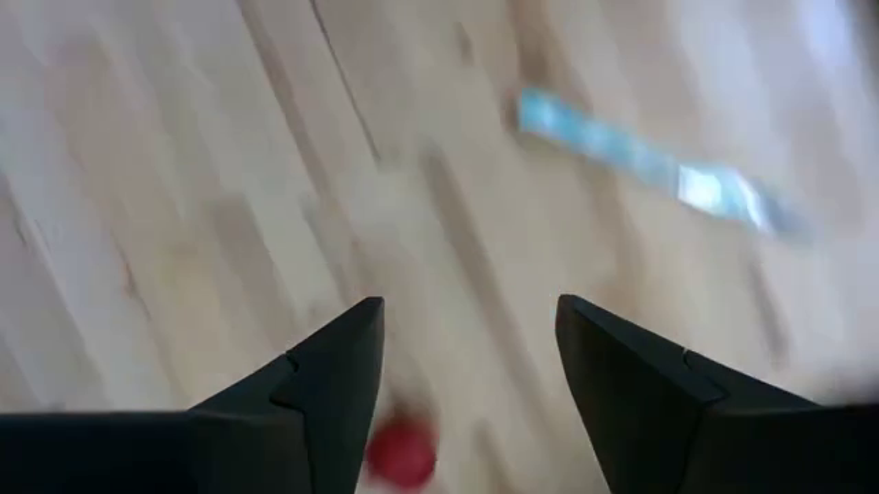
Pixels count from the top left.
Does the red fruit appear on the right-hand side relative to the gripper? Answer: no
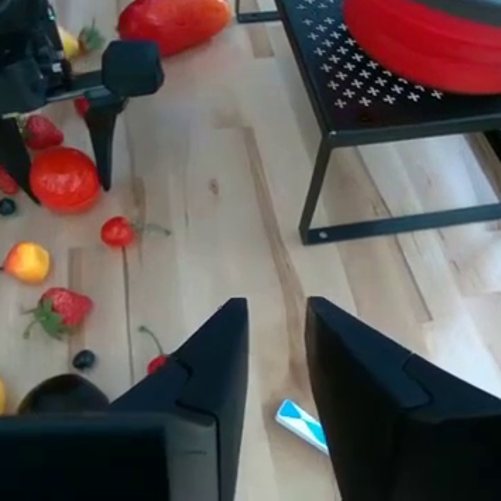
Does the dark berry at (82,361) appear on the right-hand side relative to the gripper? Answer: no
